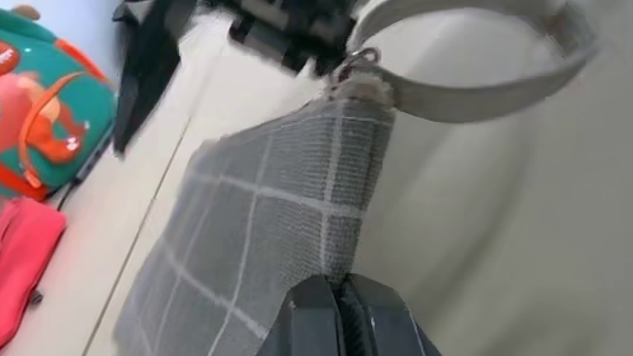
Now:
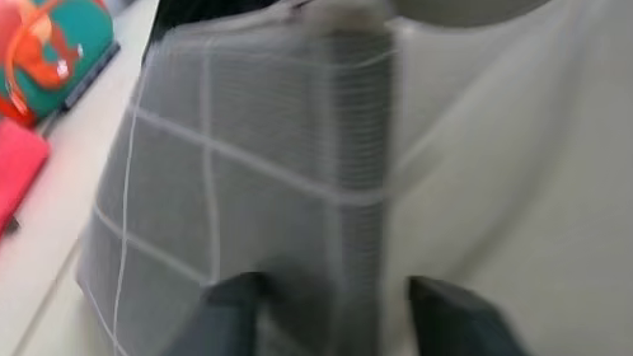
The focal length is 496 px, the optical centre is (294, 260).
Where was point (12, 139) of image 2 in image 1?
[33, 214]
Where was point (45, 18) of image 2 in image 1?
[53, 99]
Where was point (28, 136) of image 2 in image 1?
[47, 210]
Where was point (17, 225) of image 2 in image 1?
[39, 297]
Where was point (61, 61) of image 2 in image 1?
[70, 137]
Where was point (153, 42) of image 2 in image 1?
moved
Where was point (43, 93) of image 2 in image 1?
[55, 168]
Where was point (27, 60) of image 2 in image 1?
[39, 139]
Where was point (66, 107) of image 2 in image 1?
[78, 180]
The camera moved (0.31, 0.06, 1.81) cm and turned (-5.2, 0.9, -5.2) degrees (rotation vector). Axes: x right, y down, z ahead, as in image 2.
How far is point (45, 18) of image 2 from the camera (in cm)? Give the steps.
Match in image 1: (53, 99)
Lens distortion: small
Without the rotation = (53, 99) rotated by (5.2, -0.9, 5.2) degrees = (53, 23)
Shift in x = 53 - 45 = 8 px, too small to triangulate
Depth by eye: about 63.3 cm
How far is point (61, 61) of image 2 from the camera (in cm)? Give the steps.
Match in image 1: (70, 137)
Lens distortion: small
Without the rotation = (70, 137) rotated by (5.2, -0.9, 5.2) degrees = (68, 66)
Shift in x = 68 - 61 = 7 px, too small to triangulate
Depth by eye: about 62.6 cm
